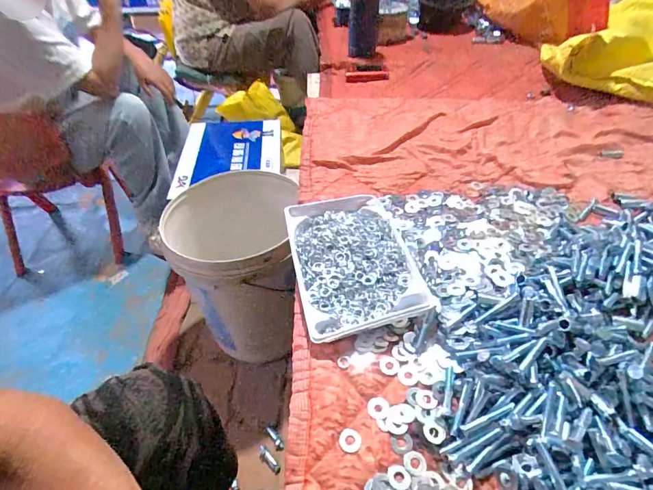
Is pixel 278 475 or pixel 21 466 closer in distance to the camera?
pixel 21 466

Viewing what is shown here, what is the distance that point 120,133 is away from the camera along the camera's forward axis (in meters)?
0.888

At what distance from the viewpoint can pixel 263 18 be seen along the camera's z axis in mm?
976

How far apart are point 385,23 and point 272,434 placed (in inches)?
37.17

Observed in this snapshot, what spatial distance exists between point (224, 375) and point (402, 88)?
75.7 cm

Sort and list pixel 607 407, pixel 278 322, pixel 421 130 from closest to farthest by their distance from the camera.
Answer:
pixel 607 407
pixel 421 130
pixel 278 322

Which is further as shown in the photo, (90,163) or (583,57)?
(90,163)

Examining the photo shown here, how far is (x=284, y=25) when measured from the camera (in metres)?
0.919

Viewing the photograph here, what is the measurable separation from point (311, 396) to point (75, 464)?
21.5cm

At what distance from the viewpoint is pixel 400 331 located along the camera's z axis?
483 mm

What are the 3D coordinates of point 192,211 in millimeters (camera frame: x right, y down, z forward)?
(-332, -84, 994)

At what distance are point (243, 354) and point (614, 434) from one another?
730mm

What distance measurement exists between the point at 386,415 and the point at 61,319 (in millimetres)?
1055

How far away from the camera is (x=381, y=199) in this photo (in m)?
0.639

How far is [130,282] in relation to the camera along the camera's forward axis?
1118 mm

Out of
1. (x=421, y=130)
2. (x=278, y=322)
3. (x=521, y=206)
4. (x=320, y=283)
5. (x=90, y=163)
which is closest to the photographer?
(x=320, y=283)

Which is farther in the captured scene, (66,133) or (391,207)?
(66,133)

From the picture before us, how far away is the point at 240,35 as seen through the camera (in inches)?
40.18

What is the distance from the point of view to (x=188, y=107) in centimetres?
136.9

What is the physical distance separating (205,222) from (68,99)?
0.380 m

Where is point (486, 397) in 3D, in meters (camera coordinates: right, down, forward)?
(0.159, 0.152, 0.398)

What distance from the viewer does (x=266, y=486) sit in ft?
2.529

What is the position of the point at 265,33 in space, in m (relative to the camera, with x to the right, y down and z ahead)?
(-0.149, -0.513, 0.973)
